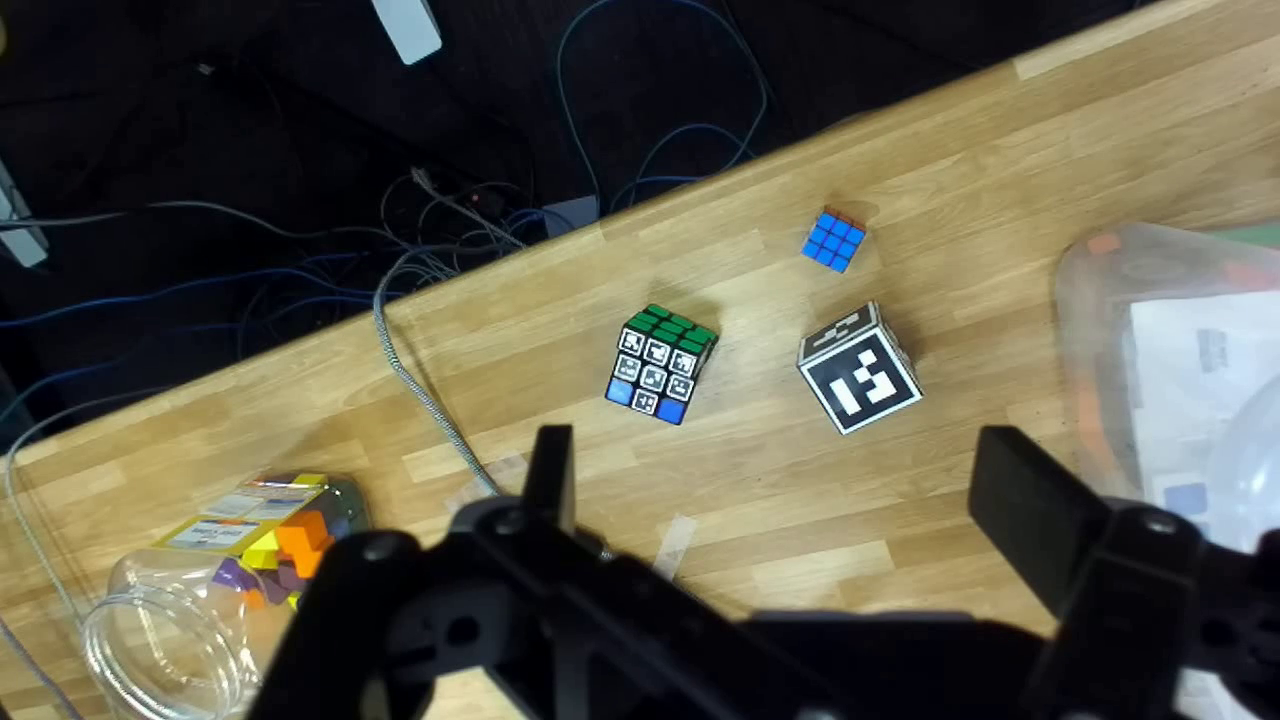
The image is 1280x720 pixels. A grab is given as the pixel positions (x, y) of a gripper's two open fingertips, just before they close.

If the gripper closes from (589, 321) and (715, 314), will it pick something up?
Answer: No

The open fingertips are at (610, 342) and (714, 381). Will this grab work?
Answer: Yes

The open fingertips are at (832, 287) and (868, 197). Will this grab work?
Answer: Yes

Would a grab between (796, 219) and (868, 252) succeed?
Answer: Yes

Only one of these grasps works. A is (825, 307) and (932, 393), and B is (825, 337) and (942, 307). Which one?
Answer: A

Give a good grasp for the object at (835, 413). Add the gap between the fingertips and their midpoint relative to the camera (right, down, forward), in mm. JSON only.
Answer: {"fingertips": [[804, 392], [913, 335]], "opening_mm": 79, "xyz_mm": [144, 1, 487]}

